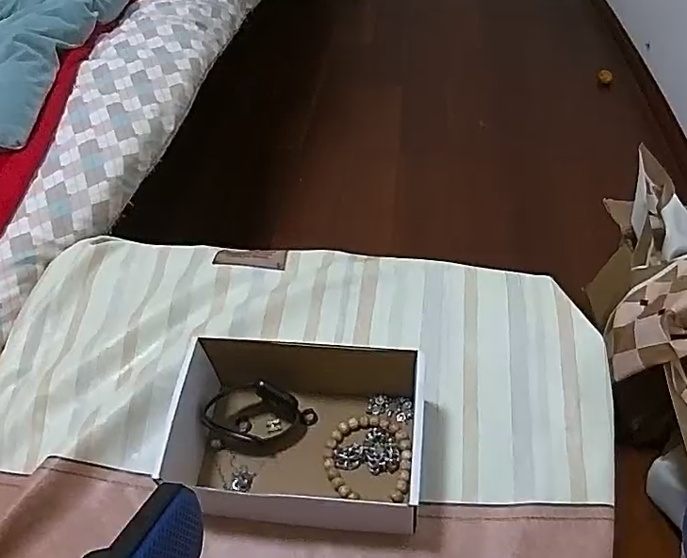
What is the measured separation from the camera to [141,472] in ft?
1.440

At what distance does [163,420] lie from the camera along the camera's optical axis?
46.5cm

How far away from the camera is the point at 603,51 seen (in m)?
1.719

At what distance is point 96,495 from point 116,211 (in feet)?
1.315

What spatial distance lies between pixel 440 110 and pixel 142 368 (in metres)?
1.213

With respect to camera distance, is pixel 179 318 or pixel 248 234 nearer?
pixel 179 318

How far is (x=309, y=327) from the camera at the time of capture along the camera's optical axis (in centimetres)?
51.6

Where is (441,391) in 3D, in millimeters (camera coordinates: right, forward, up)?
(79, 465, -92)

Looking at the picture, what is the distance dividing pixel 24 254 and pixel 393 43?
147.0 centimetres

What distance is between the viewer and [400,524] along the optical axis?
1.209 feet

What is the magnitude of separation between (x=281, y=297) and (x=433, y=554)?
267mm

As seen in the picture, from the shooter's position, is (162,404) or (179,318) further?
(179,318)

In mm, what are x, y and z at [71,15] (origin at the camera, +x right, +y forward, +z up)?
(-460, 810, 430)

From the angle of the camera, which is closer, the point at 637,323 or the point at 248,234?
the point at 637,323

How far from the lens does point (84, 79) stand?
80.3cm

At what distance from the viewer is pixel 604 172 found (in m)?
1.309

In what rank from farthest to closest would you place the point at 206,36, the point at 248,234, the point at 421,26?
the point at 421,26 → the point at 248,234 → the point at 206,36

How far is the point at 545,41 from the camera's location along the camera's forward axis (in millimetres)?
1763

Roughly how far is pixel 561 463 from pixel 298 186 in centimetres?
102.4

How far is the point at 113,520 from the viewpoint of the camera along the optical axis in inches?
16.24

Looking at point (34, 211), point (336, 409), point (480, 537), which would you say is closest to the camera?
point (480, 537)

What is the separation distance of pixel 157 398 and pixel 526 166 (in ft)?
3.640

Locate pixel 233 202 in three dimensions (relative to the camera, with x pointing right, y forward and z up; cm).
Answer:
(-25.4, 130.9, 17.5)
